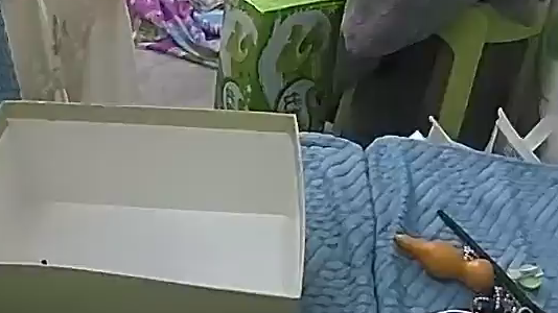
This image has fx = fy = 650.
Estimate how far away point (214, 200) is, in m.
0.55
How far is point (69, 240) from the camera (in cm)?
51.5
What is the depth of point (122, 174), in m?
0.53
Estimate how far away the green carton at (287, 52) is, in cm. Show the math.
True size ≈ 20.9 cm
Edges: (220, 45), (334, 57)
Size in the image = √((334 - 220)² + (57 - 45)²) = 115 px
Depth = focal length × true size / size in the image = 650 × 20.9 / 115 = 118.1 cm
